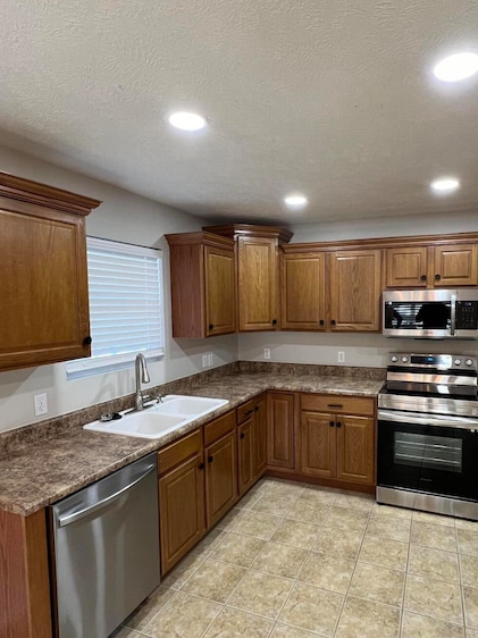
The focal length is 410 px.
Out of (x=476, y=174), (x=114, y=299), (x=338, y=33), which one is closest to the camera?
(x=338, y=33)

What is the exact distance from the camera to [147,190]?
118 inches

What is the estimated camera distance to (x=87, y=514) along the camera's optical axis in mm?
1839

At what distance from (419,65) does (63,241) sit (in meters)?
1.75

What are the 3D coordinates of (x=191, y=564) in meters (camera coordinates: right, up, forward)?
(-0.29, -1.56, 2.57)

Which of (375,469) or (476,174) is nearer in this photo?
(476,174)

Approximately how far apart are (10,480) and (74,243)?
1.15 m

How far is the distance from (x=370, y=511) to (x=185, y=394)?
5.75 ft

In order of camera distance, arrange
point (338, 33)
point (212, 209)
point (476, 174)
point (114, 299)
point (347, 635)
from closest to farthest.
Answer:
1. point (338, 33)
2. point (347, 635)
3. point (476, 174)
4. point (114, 299)
5. point (212, 209)

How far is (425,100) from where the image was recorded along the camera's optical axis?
1.57 metres

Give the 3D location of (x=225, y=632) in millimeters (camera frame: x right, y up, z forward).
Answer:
(-59, -1574, 2003)

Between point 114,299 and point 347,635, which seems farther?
point 114,299

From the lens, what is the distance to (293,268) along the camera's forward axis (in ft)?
12.7

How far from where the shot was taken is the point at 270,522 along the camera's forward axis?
299 centimetres

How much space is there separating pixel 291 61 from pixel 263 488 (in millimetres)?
3232

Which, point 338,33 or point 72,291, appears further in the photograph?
point 72,291

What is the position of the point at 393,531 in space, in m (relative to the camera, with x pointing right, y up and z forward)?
(1.12, -1.54, 2.77)

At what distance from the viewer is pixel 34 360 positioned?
203cm

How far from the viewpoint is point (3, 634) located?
5.62ft

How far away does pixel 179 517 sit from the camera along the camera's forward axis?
2.47 metres

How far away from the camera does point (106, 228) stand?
9.38 feet

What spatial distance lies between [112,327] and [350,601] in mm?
2235

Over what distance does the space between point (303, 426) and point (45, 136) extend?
277 cm
